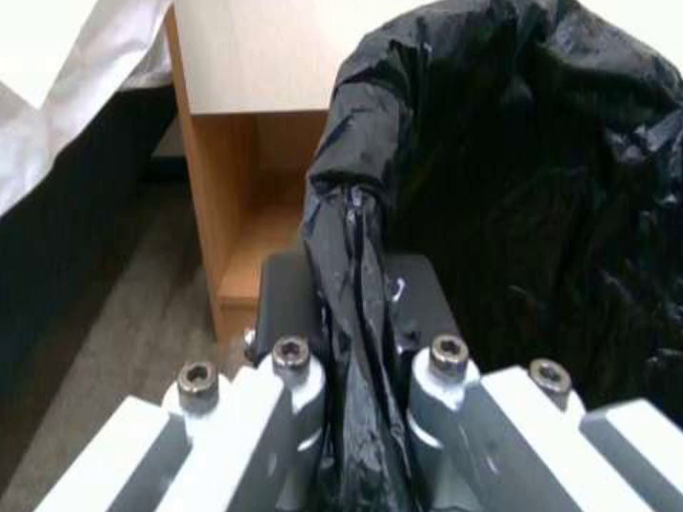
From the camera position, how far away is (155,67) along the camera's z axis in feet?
1.85

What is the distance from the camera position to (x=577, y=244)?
0.21m

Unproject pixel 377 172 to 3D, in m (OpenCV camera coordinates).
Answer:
(0.009, -0.017, 0.128)

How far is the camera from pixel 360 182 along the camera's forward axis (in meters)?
0.13

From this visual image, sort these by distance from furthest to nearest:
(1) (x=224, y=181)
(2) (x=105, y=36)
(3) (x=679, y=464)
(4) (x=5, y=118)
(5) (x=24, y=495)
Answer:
(1) (x=224, y=181), (5) (x=24, y=495), (2) (x=105, y=36), (4) (x=5, y=118), (3) (x=679, y=464)

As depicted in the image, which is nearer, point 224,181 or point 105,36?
point 105,36

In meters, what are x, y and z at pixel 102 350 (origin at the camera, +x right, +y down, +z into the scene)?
(-0.373, 0.111, 0.689)

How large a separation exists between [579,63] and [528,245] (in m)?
0.06

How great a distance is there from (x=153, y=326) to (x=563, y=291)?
0.65 m

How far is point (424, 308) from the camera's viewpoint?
0.365ft

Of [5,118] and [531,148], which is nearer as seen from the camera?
[531,148]

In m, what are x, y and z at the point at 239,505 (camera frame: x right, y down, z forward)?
(-0.016, 0.029, 0.071)

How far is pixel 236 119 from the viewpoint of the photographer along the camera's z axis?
0.73 meters

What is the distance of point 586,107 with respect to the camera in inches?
7.43

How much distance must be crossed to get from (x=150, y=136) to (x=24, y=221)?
29.0 centimetres

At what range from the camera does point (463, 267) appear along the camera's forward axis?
20.9 cm

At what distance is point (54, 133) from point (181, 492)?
357 millimetres

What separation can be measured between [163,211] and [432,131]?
2.877 ft

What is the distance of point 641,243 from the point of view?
200 millimetres

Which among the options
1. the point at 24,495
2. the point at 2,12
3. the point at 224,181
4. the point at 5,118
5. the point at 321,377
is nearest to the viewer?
the point at 321,377

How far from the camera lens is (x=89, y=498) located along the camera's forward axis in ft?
0.22

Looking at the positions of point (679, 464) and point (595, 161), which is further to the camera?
point (595, 161)
